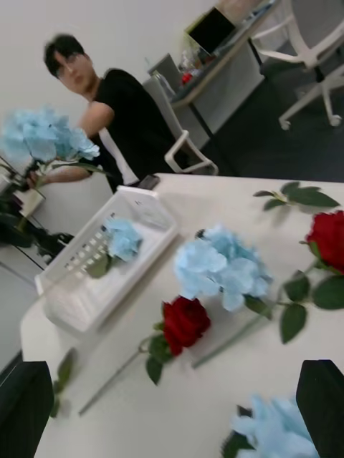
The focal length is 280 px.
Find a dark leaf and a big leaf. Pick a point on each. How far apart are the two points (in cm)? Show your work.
Dark leaf: at (293, 318), depth: about 38.7 cm
Big leaf: at (331, 293), depth: about 37.2 cm
Gap in the image plane: about 5.8 cm
Depth gap = 38.7 - 37.2 = 1.5 cm
Total distance = sqrt(gap in the image plane^2 + depth gap^2) = sqrt(5.8^2 + 1.5^2) = 6.0 cm
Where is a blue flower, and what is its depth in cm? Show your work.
Location: (123, 240)
Edges: (108, 234), (138, 245)
Span in pixels = sqrt((138 - 108)^2 + (245 - 234)^2) = 32 px
Actual span: about 8.6 cm
Depth = focal length * actual span / span in pixels = 280 * 8.6 / 32 = 75.2 cm
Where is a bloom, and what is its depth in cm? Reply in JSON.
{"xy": [329, 232], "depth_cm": 36.4}
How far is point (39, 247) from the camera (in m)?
1.092
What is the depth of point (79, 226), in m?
2.380
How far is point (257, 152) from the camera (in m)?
2.210
